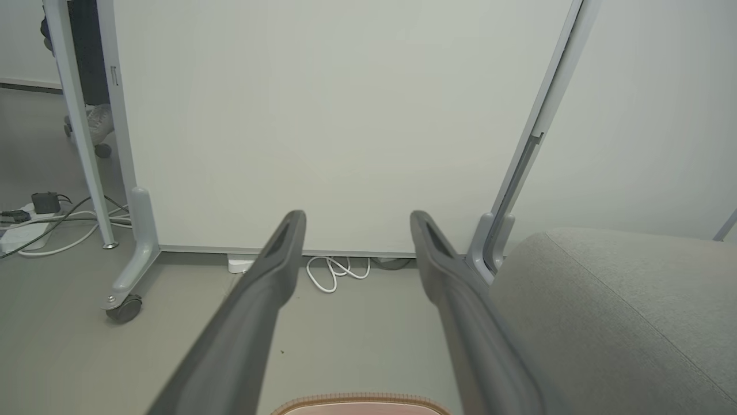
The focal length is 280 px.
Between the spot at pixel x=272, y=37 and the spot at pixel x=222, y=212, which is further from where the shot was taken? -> the spot at pixel x=222, y=212
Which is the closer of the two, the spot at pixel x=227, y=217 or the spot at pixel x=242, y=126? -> the spot at pixel x=242, y=126
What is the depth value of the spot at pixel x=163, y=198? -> about 68.4 cm
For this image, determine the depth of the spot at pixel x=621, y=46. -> about 69.0 cm
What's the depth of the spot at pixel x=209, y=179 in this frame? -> about 68.2 cm
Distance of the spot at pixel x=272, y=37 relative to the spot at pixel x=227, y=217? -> about 45.1 cm
